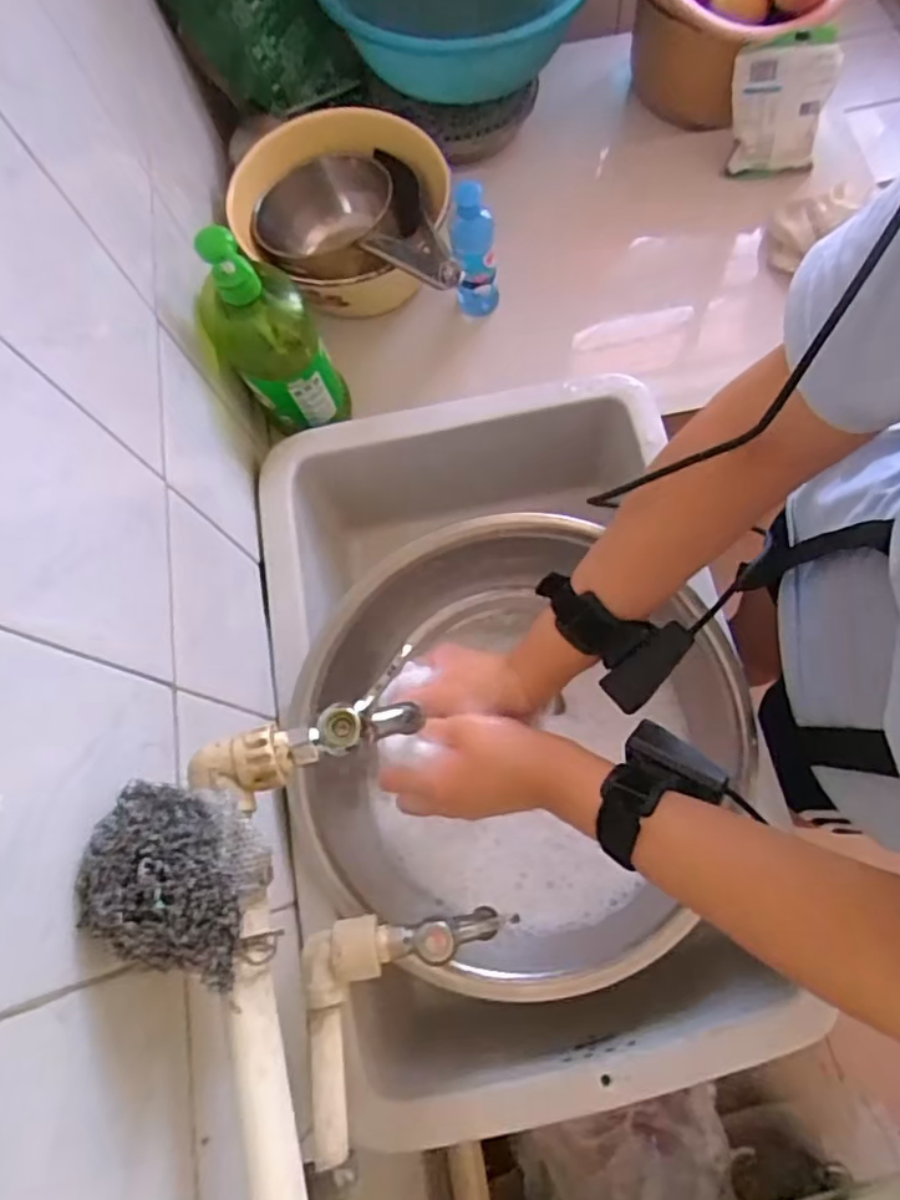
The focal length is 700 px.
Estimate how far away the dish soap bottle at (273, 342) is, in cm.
65.6
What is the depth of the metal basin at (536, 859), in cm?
60.9
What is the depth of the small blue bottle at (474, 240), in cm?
76.2
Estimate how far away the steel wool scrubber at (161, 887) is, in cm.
33.7
